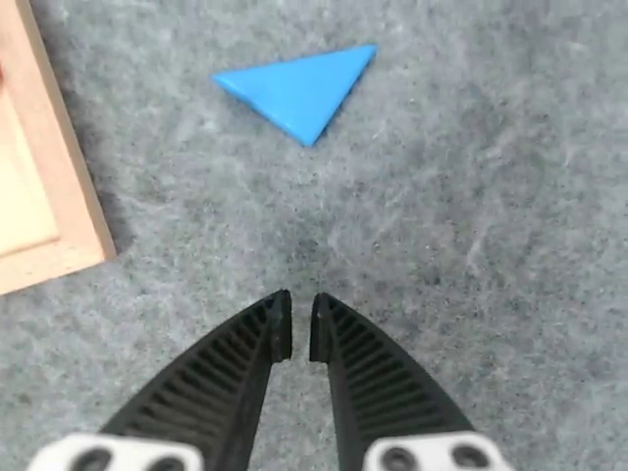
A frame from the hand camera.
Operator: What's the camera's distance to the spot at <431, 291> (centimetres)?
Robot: 14.4 centimetres
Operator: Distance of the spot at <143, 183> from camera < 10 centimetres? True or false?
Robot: False
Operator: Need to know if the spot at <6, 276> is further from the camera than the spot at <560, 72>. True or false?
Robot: False
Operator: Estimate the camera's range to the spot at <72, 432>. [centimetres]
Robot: 13.5 centimetres
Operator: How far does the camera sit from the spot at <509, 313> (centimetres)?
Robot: 14.8 centimetres
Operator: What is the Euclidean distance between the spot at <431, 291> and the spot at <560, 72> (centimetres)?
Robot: 8.3 centimetres
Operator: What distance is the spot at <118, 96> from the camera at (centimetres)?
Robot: 13.1 centimetres
